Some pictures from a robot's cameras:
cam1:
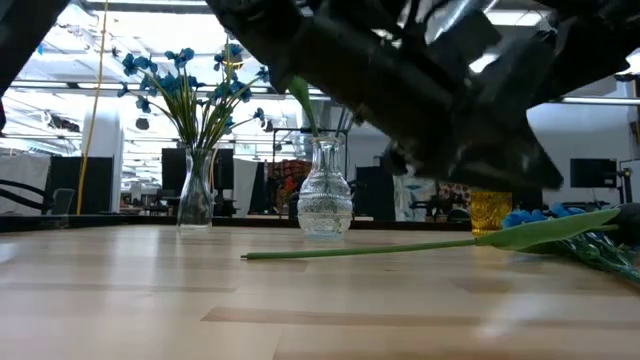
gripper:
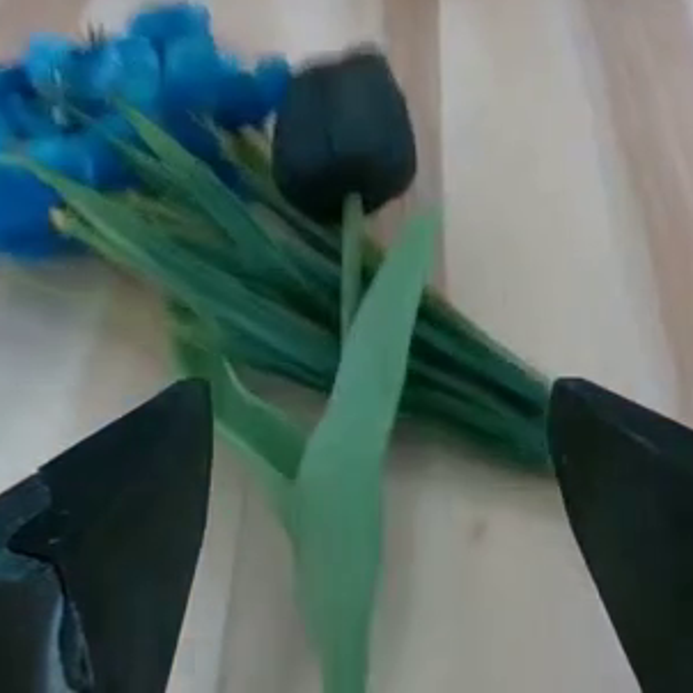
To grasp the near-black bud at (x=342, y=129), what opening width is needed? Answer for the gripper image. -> Around 3.5 cm across.
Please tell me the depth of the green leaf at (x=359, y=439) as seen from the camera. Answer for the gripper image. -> The camera is 14.8 cm from the green leaf at (x=359, y=439).
